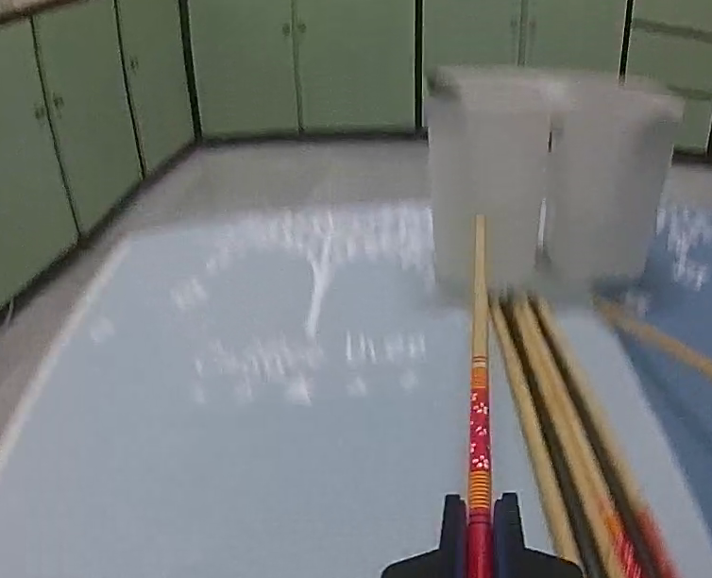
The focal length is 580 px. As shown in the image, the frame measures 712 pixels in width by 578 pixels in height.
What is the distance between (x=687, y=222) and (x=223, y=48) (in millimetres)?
2110

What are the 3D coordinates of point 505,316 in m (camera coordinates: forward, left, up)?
(0.329, -0.087, -0.016)

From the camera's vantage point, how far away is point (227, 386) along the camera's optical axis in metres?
0.305

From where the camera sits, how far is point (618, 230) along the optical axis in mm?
334

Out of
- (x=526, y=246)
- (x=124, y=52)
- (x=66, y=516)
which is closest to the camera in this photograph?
(x=66, y=516)

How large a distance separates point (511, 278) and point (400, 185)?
4.908 feet

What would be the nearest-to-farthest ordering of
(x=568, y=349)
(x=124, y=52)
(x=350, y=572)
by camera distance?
(x=350, y=572)
(x=568, y=349)
(x=124, y=52)

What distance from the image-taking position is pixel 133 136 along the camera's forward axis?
190.8cm

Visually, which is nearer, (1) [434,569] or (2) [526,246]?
(1) [434,569]

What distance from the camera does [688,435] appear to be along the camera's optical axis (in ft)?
0.781

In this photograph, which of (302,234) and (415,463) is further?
(302,234)

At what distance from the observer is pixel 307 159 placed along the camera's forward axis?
2.129 metres

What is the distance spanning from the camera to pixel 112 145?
179.0cm

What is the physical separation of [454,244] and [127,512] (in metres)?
0.240

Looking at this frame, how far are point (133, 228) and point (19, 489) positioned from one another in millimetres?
1638

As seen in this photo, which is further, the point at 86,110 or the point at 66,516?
the point at 86,110

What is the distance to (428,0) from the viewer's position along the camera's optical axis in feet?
6.153

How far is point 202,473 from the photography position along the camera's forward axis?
256mm

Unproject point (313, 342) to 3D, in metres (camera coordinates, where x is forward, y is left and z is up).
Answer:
(0.329, 0.024, -0.030)

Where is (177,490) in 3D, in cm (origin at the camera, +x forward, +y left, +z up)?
(24.8, 8.6, -8.9)

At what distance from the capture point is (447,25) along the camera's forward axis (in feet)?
6.258

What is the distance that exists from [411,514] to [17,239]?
5.048 feet

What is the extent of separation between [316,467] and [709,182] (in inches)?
80.89
